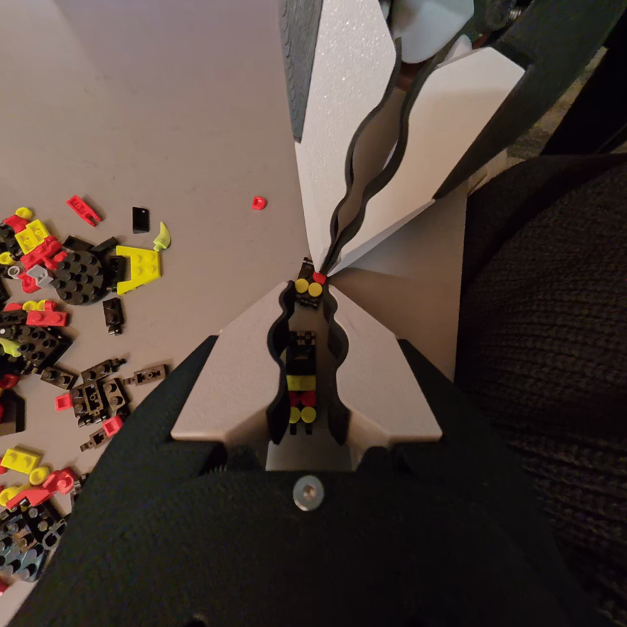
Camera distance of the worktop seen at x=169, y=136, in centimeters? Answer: 18.1
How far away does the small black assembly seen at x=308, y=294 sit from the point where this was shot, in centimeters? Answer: 15.2
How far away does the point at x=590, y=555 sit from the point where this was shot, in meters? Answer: 0.075
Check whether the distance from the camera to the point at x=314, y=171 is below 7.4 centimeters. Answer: No
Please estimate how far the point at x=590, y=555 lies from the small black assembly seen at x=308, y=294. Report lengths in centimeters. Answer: 13.8
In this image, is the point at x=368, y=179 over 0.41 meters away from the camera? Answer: No
